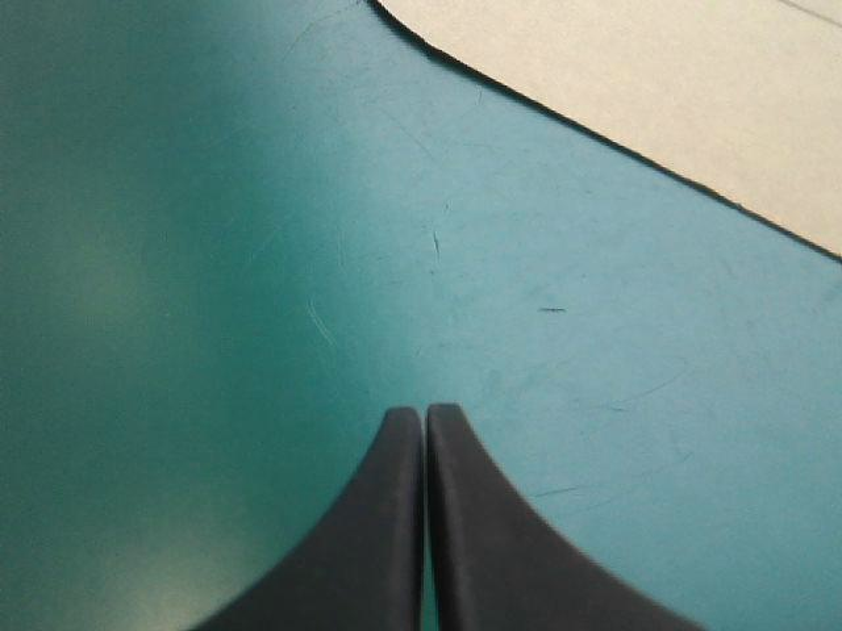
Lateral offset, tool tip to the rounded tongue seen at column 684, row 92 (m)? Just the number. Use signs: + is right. 0.104
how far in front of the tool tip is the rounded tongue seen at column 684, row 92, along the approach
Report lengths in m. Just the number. 0.161
